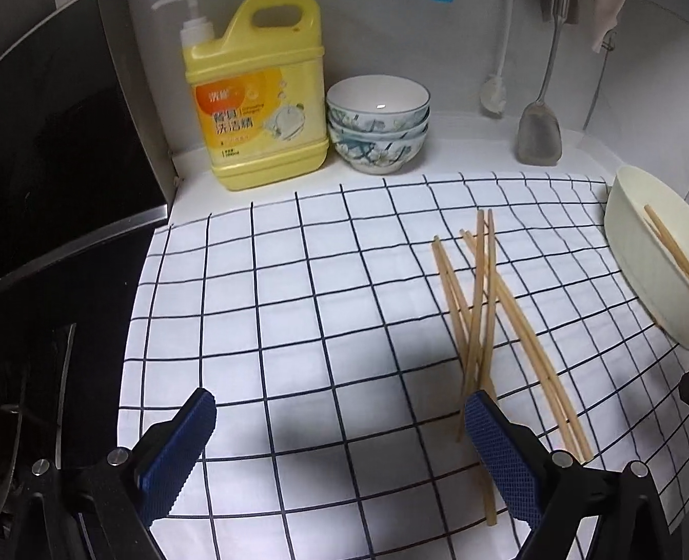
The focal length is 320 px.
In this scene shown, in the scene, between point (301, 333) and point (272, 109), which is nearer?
point (301, 333)

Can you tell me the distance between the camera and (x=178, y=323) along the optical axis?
23.1 cm

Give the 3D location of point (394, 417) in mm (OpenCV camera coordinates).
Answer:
(33, 90, 191)

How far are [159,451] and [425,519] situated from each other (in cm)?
16.3

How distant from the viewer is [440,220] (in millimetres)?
308

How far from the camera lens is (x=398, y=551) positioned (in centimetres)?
13.4

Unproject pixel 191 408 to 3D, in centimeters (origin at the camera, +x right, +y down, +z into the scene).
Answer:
(-5.0, 4.1, 8.7)

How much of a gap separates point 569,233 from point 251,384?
376mm

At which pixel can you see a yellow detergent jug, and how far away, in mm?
(259, 98), 269 mm

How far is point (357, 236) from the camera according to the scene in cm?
29.3

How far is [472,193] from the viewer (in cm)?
32.9

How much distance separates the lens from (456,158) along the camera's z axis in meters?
0.403

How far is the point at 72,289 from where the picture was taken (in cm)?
27.2

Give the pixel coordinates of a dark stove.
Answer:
(32,191)

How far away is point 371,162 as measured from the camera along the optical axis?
337 mm

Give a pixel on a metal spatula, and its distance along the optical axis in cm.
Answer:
[540, 129], 36.0 cm

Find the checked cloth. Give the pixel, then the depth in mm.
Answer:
[290,321], 240 mm

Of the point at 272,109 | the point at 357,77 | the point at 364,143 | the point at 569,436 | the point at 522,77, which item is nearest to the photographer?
the point at 569,436

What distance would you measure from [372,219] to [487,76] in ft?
1.064

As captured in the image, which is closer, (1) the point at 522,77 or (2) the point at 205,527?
(2) the point at 205,527

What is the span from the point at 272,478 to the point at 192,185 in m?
0.363
